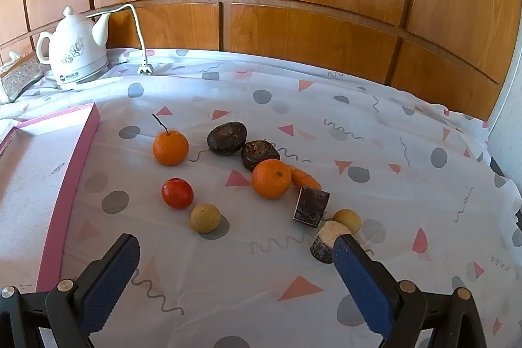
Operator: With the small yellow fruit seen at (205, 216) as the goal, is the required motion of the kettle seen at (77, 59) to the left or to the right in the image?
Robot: Right
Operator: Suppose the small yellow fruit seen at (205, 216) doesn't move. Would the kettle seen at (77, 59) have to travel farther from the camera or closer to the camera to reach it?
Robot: Closer
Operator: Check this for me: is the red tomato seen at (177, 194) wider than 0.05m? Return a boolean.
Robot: False
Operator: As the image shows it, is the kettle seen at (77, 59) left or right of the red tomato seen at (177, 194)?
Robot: Left
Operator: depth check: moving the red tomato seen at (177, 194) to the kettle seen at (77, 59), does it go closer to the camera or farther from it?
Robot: Farther
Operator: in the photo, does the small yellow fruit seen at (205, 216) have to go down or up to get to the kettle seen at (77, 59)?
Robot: Up
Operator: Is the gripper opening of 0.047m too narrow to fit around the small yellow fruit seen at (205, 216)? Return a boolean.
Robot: False
